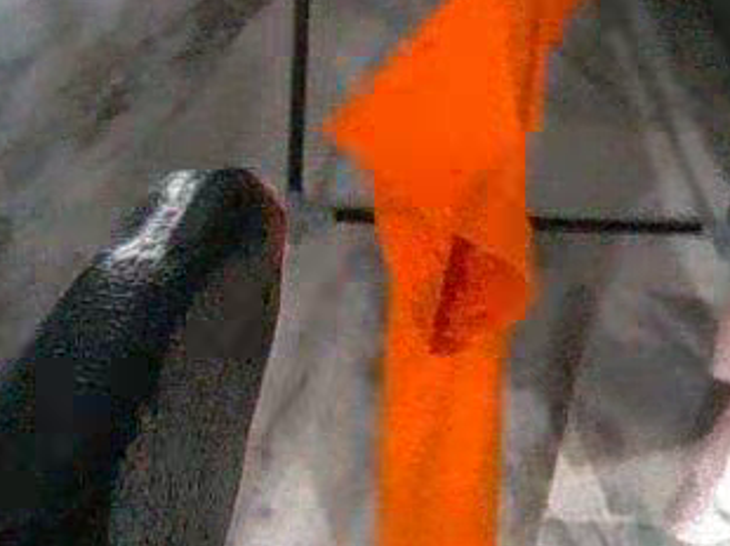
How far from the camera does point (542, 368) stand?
40.78 inches

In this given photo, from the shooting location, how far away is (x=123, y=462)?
0.065 m

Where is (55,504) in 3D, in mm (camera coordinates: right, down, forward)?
(-18, 14, 62)

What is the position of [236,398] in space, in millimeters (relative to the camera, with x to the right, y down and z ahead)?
(-11, 11, 90)

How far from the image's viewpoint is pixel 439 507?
0.651 meters

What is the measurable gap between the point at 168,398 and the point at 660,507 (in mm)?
953

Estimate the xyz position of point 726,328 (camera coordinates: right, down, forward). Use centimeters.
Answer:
(30.6, 4.8, 79.3)

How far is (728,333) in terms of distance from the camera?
0.788 metres

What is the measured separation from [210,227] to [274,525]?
85.6 centimetres

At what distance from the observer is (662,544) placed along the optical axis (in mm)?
922

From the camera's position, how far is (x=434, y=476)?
2.087 ft

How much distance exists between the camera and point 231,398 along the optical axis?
3.52 inches

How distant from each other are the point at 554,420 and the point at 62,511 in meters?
0.969

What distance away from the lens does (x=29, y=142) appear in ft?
3.853

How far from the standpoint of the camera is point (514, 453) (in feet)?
3.188
